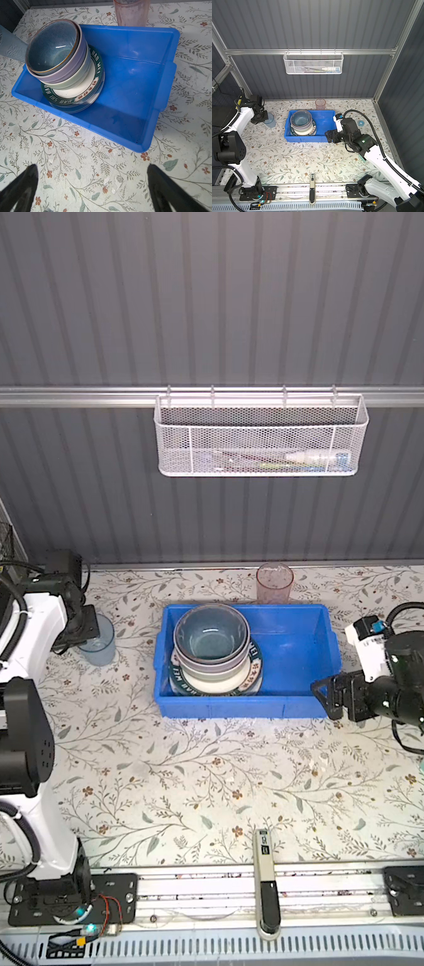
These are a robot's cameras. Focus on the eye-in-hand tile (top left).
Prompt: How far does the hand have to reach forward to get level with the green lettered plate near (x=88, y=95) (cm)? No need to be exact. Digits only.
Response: 22

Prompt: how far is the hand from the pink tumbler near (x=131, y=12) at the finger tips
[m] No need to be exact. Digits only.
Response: 0.30

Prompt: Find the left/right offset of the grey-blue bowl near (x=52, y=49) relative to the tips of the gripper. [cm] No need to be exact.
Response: left 11

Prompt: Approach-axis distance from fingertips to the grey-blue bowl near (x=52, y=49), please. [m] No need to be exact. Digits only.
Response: 0.30

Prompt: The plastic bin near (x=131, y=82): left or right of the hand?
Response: right

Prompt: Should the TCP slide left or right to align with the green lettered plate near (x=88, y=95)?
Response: left

